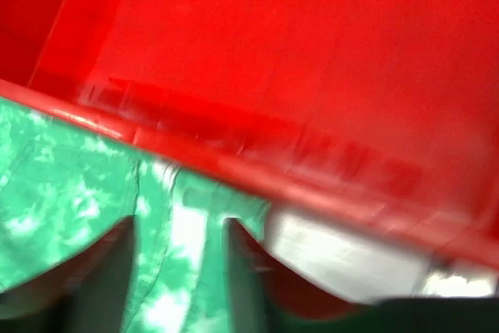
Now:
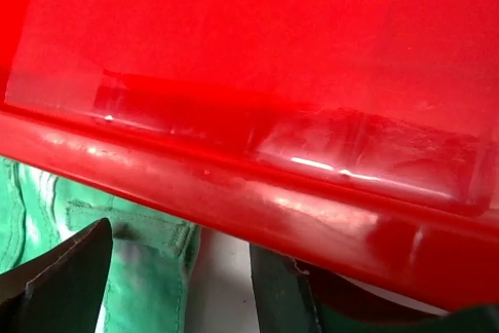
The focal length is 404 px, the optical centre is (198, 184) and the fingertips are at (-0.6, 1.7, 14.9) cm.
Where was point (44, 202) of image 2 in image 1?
[166, 188]
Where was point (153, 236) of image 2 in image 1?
[245, 210]
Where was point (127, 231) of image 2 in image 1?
[228, 207]
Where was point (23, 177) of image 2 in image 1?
[143, 170]
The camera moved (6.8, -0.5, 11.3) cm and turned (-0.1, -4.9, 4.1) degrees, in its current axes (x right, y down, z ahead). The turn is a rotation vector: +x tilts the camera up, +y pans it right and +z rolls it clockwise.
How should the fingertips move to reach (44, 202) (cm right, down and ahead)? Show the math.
Match in image 1: (166, 188)
Lens distortion: small
With the camera's turn undone = (166, 188) rotated by (0.1, 4.9, -4.1) degrees = (201, 188)
Disparity in x = 201 - 44 = 157 px
Pixels from centre = 201 - 198 = 3 px
Depth = (focal length * move right - pixels from centre * move ahead) / disparity = (404 * 6.8 - 3 * 11.3) / 157 = (2747.2 - 33.9) / 157 = 2713.3 / 157 = 17.3 cm
Right of the camera = (x - centre x) * depth / focal length = (44 - 198) * 17.3 / 404 = -6.6 cm
Down from the camera = (y - centre y) * depth / focal length = (202 - 184) * 17.3 / 404 = 0.8 cm
From the fingertips = (right, down, depth) - fingertips = (-6.6, 0.8, 17.3) - (-0.6, 1.7, 14.9) = (-6.0, -0.9, 2.4) cm
Between the fingers? no
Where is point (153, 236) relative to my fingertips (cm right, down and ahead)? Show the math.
Match in image 1: (245, 210)
Lens distortion: small
With the camera's turn undone = (245, 210) rotated by (0.1, 4.9, -4.1) degrees = (282, 205)
Disparity in x = 282 - 153 = 129 px
Pixels from centre = 282 - 198 = 84 px
Depth = (focal length * move right - pixels from centre * move ahead) / disparity = (404 * 6.8 - 84 * 11.3) / 129 = (2747.2 - 949.2) / 129 = 1798 / 129 = 13.9 cm
Right of the camera = (x - centre x) * depth / focal length = (153 - 198) * 13.9 / 404 = -1.5 cm
Down from the camera = (y - centre y) * depth / focal length = (236 - 184) * 13.9 / 404 = 1.8 cm
From the fingertips = (right, down, depth) - fingertips = (-1.5, 1.8, 13.9) - (-0.6, 1.7, 14.9) = (-0.9, 0.1, -1.0) cm
Between the fingers? yes
